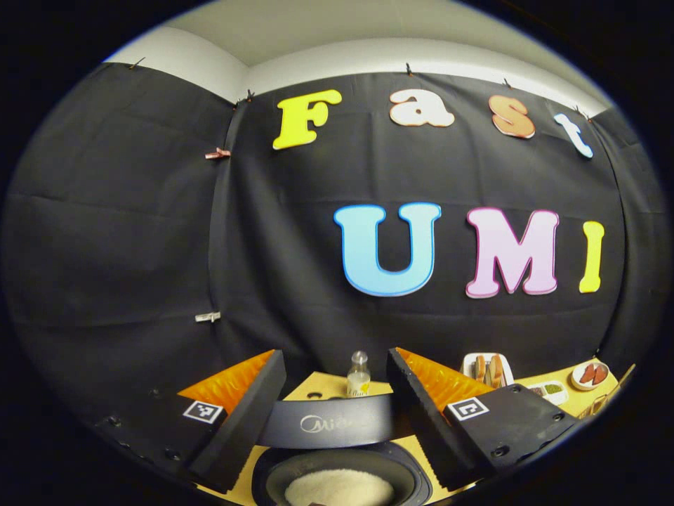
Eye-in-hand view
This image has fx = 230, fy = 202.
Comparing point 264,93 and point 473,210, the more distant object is point 264,93.
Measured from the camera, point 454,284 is 60 cm away.
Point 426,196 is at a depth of 65 cm.
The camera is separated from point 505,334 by 53 cm.
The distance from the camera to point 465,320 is 58 cm.
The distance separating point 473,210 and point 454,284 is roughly 27 cm.
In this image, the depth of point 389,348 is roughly 64 cm.
